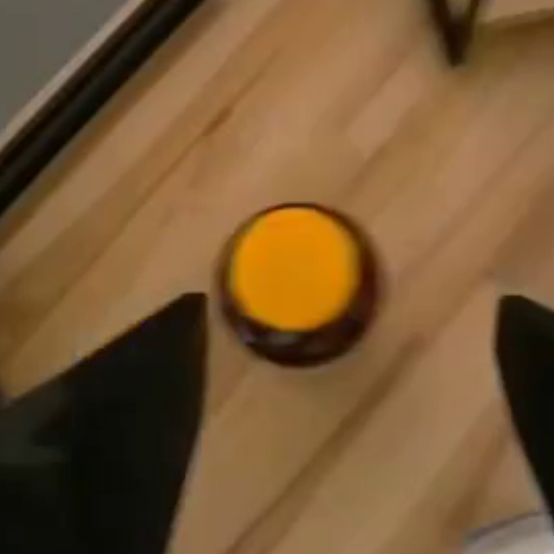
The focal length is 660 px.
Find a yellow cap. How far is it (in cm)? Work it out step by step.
Location: (292, 271)
Edges: (229, 268), (359, 268)
Apparent span = 359 − 229 = 130 px
Real span ≈ 4.8 cm
Depth = focal length × real span / apparent span = 660 × 4.8 / 130 = 24.4 cm
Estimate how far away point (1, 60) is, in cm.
141.5
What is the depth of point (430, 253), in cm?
37.9
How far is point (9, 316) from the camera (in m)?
0.386
